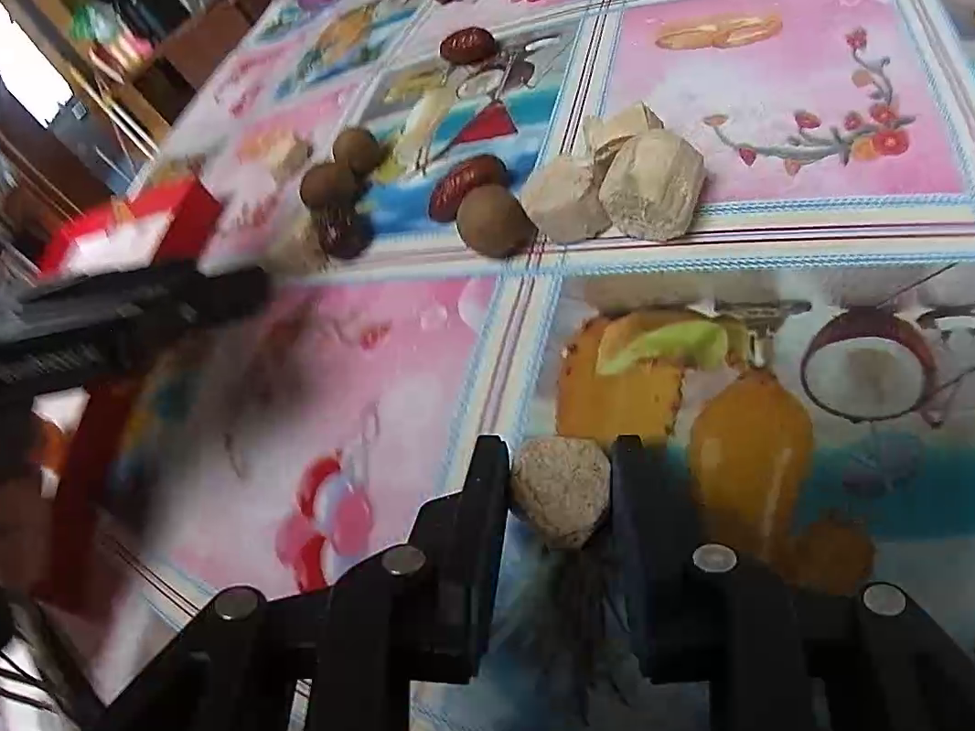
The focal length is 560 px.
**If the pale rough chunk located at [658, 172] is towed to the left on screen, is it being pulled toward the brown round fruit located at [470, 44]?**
Yes.

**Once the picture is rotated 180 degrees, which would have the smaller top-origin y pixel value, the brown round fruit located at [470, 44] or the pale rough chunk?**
The pale rough chunk.

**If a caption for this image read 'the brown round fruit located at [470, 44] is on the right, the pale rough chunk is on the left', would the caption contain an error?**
Yes.

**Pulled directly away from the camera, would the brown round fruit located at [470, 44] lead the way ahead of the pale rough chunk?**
Yes.

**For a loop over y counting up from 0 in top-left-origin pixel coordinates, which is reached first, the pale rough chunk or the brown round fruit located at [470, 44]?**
The brown round fruit.

